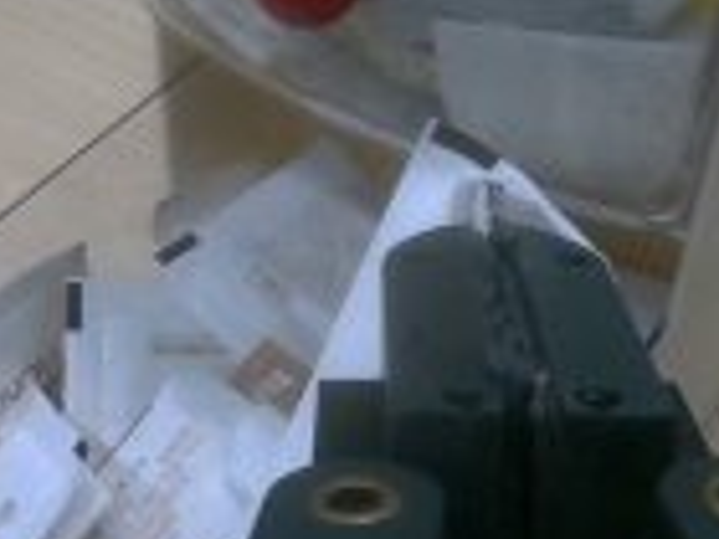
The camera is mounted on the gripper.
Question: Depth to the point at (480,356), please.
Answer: 8.7 cm

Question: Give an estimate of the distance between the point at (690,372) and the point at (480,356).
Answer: 13.5 cm

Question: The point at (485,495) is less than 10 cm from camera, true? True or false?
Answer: true

